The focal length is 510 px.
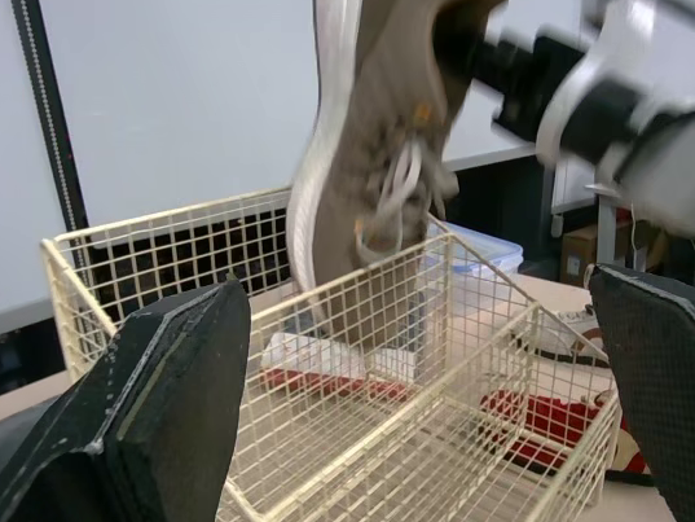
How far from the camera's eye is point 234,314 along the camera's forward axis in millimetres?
90

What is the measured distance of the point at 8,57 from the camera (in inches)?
23.35

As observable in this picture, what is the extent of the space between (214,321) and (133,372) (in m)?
0.016

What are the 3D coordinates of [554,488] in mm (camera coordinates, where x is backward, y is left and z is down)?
(-223, -92, 101)

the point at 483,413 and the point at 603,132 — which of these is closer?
the point at 603,132

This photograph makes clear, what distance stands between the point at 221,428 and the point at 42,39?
0.689 m

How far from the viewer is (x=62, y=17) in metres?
0.615

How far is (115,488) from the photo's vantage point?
58 mm

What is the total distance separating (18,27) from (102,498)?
70.4cm

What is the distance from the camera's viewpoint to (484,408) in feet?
1.422

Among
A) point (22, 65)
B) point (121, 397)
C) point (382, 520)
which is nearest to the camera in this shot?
point (121, 397)

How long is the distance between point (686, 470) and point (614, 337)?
26 millimetres

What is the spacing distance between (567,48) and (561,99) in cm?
3.2

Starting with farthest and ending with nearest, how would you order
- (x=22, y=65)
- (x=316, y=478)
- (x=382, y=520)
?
(x=22, y=65), (x=382, y=520), (x=316, y=478)

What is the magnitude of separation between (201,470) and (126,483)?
15 millimetres

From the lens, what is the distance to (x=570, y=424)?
15.05 inches

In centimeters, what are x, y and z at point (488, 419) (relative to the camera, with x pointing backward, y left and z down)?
(-42.1, -11.8, 13.1)

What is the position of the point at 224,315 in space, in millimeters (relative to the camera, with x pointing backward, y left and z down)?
(-84, 20, 9)

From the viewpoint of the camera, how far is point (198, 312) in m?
0.077

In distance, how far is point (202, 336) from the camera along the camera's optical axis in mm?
74

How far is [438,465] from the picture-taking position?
400 mm

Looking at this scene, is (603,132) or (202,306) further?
(603,132)

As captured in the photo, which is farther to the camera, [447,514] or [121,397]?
[447,514]
